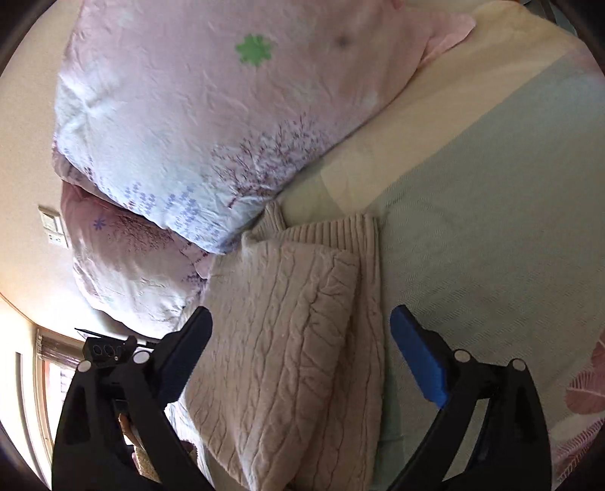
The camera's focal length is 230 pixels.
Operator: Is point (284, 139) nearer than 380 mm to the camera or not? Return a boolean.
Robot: True
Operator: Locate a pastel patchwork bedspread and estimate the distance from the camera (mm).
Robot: (472, 226), 99 mm
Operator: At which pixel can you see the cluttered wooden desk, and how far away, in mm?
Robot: I don't see a cluttered wooden desk.
